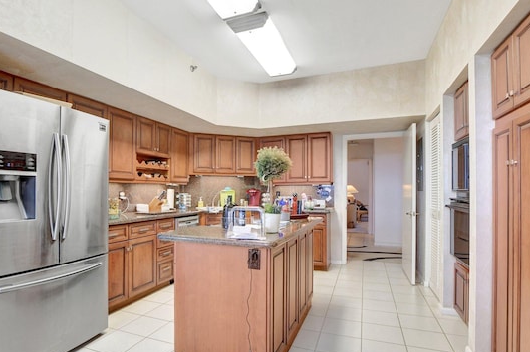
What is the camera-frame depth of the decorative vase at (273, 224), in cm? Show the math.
Edge pixels: (272, 212), (272, 233)
Physical size across the view ~ 14.9 cm
Size in pixels = 233 - 212 = 21 px
Focal length ~ 300 px
Distance = focal length * physical size / size in pixels = 300 * 14.9 / 21 = 212.9 cm
